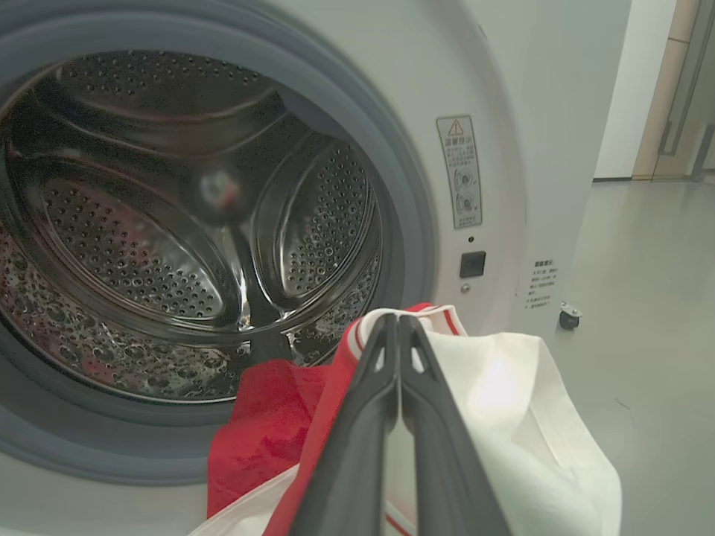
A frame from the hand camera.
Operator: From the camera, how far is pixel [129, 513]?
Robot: 27.1 centimeters.
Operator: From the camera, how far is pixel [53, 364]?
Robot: 27.0 centimeters.
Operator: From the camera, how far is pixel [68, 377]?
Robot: 27.4 centimeters.
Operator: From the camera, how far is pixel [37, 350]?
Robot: 26.7 centimeters.
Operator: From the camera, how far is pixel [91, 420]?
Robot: 25.7 centimeters.
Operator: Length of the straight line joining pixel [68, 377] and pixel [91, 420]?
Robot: 4.1 centimeters.
